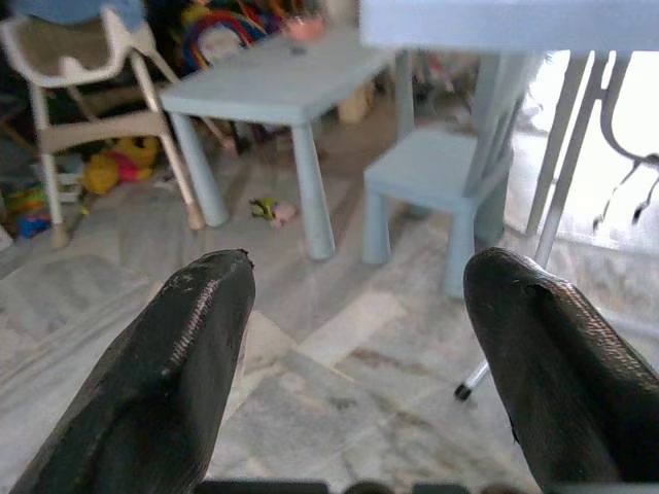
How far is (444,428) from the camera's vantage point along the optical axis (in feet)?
2.689

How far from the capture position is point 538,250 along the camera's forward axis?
837mm

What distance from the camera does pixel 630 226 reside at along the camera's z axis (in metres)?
1.154

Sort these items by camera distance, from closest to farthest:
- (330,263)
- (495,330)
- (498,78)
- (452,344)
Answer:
1. (495,330)
2. (498,78)
3. (452,344)
4. (330,263)

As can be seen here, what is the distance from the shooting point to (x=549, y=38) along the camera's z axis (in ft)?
1.011

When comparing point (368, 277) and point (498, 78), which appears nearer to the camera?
point (498, 78)

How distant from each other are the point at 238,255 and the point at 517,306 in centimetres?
5.9

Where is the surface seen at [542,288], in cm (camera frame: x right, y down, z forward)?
(3.7, 0.8, 7.4)

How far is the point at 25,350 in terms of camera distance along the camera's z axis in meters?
1.095

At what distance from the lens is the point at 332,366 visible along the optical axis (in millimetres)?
943

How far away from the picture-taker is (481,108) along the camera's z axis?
0.771 metres

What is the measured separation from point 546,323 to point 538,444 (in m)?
0.022

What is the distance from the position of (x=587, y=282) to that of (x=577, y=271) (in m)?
0.043

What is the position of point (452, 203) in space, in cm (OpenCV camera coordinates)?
(26.0, -9.1, 91.0)

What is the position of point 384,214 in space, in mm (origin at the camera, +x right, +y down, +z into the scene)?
(135, -80, 1087)

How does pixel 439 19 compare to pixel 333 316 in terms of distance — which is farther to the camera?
pixel 333 316

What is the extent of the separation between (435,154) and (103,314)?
0.982m

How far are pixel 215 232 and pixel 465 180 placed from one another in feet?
2.666

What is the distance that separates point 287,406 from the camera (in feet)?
2.916

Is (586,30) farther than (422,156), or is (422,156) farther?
(422,156)

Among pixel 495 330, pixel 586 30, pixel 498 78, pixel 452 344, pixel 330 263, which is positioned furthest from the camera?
pixel 330 263

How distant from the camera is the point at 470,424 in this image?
819mm

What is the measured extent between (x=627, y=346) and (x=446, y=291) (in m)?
1.030
